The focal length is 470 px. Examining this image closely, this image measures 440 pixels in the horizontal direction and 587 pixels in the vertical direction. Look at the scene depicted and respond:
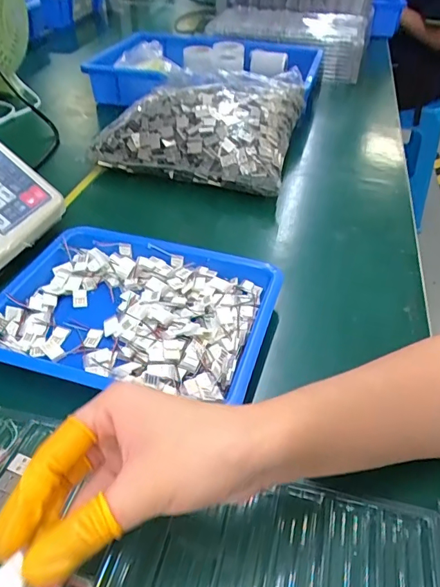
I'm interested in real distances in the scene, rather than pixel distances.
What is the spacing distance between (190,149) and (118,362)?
28.9cm

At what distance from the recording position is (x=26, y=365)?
1.069 feet

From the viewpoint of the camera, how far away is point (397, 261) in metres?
0.480

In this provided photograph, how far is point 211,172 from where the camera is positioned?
539mm

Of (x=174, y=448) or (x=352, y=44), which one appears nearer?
(x=174, y=448)

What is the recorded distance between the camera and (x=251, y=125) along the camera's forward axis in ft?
1.783

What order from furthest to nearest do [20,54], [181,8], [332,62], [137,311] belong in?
[181,8]
[332,62]
[20,54]
[137,311]

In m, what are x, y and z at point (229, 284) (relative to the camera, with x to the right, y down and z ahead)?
(0.009, -0.008, 0.415)

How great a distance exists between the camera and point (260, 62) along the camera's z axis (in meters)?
0.828

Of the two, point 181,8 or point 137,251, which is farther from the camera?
point 181,8

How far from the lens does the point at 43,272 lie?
413 mm

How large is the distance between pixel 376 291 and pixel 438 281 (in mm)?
1416

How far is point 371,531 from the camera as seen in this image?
269 millimetres

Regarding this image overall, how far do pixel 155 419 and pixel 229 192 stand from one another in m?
0.386

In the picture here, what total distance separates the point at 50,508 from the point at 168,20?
1543 mm

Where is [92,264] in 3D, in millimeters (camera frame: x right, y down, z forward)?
(-117, -27, 430)

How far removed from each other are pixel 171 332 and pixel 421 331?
215 mm

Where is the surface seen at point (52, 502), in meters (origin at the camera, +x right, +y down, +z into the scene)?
(-0.077, 0.096, 0.216)

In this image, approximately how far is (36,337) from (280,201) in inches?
12.23

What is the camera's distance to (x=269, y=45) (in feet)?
2.532

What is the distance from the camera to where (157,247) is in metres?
0.435

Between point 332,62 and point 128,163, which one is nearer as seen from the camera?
point 128,163

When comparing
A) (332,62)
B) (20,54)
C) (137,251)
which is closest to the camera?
(137,251)
